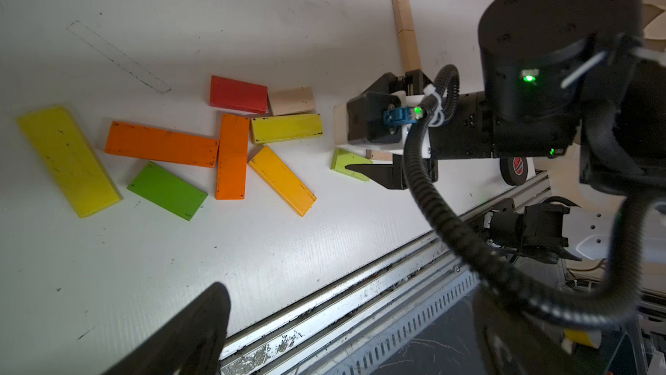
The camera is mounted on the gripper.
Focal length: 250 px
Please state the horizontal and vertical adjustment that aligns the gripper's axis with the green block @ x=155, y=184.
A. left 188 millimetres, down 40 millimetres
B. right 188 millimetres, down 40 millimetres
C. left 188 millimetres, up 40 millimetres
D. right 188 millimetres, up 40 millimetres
A
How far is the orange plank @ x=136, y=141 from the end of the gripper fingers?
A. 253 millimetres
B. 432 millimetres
A
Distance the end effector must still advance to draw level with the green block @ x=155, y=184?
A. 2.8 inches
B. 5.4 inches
B
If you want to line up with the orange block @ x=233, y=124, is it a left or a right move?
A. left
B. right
A
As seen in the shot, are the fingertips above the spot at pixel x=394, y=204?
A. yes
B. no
B
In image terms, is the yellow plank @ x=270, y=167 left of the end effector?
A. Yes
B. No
A
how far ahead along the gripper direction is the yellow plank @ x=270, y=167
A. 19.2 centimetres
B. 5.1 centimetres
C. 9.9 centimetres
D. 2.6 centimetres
A
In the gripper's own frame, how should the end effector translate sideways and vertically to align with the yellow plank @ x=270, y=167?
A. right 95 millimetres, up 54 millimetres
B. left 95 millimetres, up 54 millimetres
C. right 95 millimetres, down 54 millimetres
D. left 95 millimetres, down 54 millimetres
D
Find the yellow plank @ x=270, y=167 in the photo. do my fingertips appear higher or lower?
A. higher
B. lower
B
